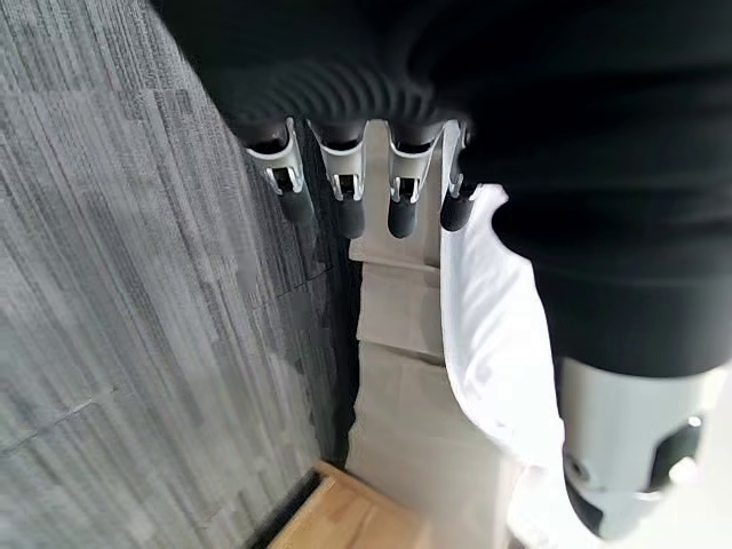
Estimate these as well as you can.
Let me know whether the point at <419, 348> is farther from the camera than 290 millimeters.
yes
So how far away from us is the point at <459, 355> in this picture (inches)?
23.5 inches
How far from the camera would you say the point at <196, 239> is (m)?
0.644 meters
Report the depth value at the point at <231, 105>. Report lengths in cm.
7.3 centimeters
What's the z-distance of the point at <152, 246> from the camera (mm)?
591 millimeters
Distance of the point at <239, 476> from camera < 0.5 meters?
no
